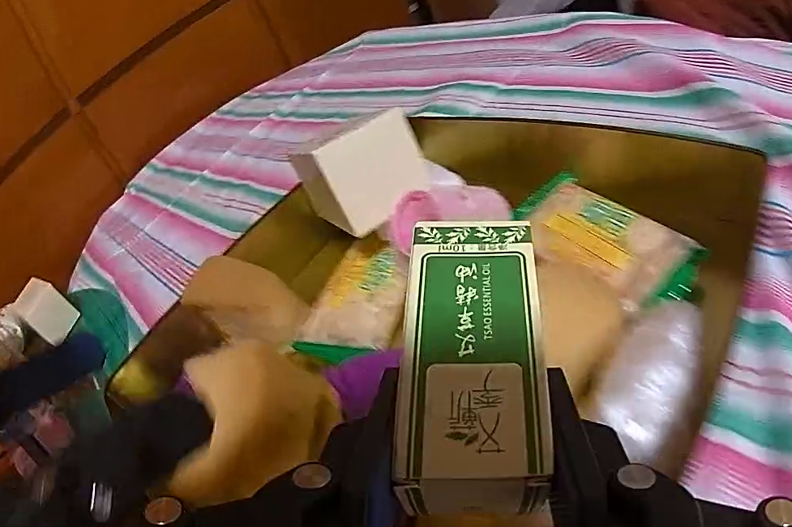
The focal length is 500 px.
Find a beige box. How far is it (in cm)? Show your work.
Location: (358, 167)
Edge pixels: (340, 125), (387, 219)
Size in pixels = √((387 − 340)² + (219 − 125)²) = 105 px
Physical size ≈ 5.4 cm
Depth = focal length × physical size ÷ size in pixels = 500 × 5.4 ÷ 105 = 25.7 cm
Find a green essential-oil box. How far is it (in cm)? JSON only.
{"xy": [475, 448], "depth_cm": 8.9}
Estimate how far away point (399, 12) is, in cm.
108.9
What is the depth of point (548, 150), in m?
0.293
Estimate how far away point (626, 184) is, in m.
0.273
